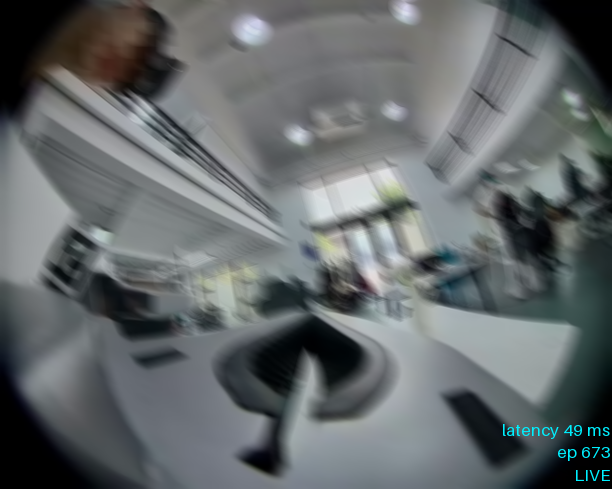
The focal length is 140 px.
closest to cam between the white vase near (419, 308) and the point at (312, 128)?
the white vase near (419, 308)

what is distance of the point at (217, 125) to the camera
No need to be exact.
Close to 2.7 m.

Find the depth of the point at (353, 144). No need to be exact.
4.6 m, roughly.

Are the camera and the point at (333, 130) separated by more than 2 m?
yes

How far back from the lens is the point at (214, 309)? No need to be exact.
Somewhere near 4.6 m.

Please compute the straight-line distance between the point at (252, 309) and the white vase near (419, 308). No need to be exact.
Roughly 4.5 m.

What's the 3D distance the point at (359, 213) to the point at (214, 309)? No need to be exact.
It comes to 6.2 m.

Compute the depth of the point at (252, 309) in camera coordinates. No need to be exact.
4.0 m, roughly.

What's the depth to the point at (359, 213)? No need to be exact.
Its depth is about 4.5 m.

